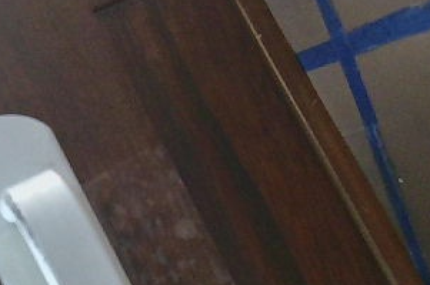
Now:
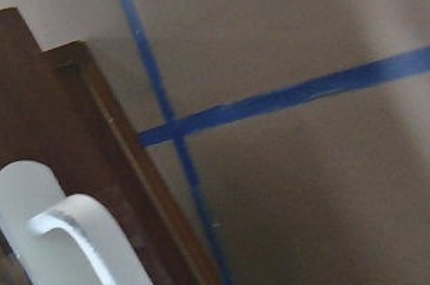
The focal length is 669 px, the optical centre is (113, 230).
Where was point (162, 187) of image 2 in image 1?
[328, 125]
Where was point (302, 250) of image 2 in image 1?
out of view
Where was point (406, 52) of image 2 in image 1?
out of view
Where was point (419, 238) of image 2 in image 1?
out of view
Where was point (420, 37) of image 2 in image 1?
out of view
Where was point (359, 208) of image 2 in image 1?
out of view
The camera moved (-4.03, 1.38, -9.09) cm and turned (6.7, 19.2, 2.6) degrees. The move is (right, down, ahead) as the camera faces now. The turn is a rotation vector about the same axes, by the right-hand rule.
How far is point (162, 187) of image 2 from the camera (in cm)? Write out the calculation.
In image 1: (328, 125)
Lens distortion: small
Corrected for the turn = (328, 125) rotated by (-6.7, -19.2, -2.6) degrees = (93, 204)
Disparity in x = 93 - 162 = -69 px
Pixels from centre = 93 - 113 = -20 px
Depth = (focal length * move right - pixels from centre * move ahead) / disparity = (669 * (-4.03) - (-20) * (-9.09)) / (-69) = (-2696.07 - 181.8) / (-69) = -2877.87 / (-69) = 41.7 cm
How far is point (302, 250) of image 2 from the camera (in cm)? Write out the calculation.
In image 1: out of view, so can't triangulate
Estimated depth: about 36.5 cm
